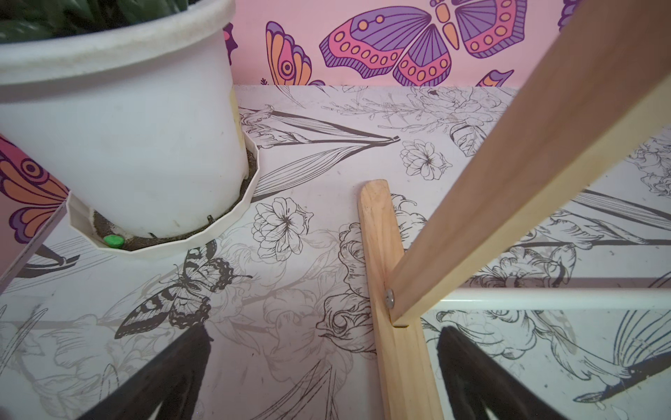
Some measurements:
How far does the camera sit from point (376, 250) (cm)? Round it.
~19cm
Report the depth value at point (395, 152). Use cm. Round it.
~28cm
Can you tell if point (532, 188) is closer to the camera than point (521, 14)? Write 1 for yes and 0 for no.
1
